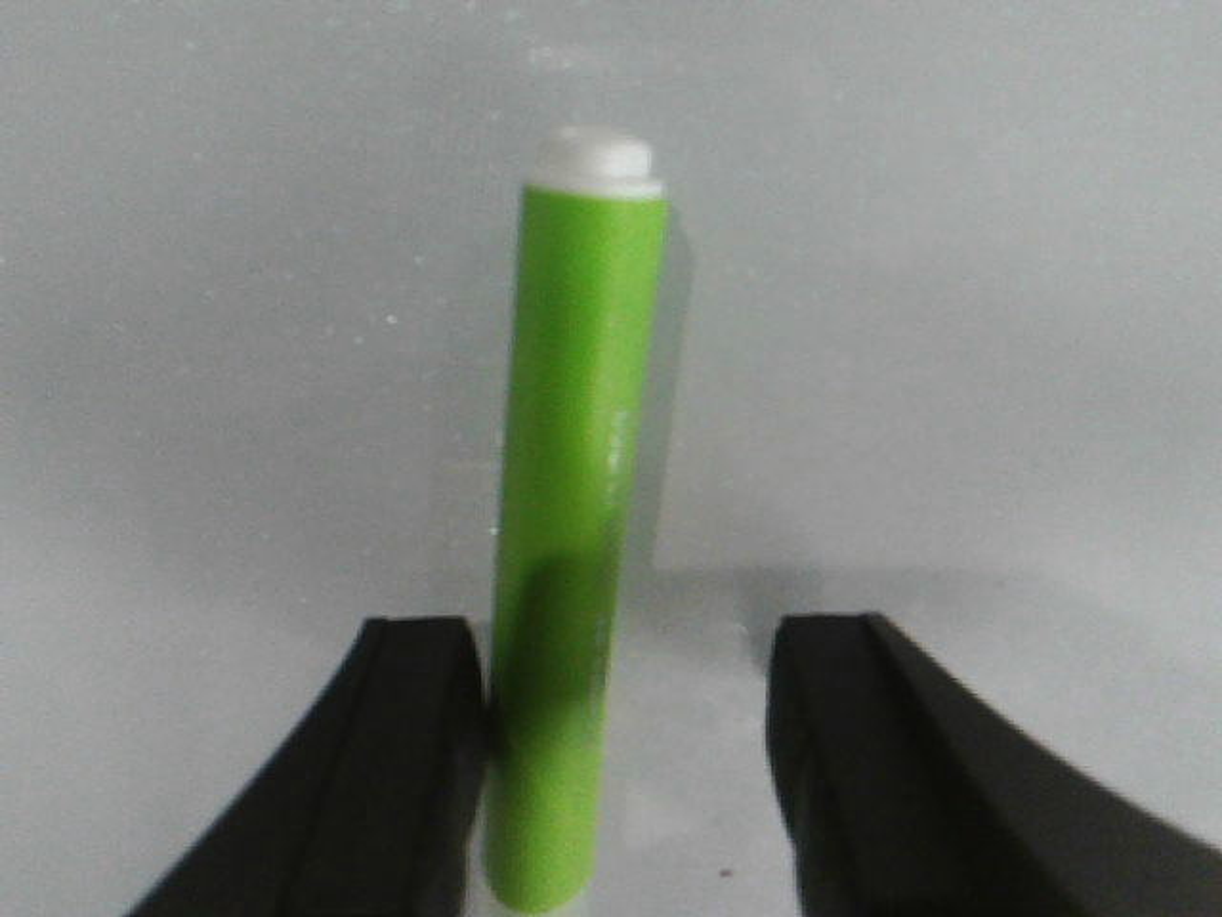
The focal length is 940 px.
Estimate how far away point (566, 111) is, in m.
0.098
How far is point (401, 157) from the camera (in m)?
0.101
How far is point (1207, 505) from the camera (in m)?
0.107
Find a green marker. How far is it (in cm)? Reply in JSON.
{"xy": [592, 239], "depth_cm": 8.8}
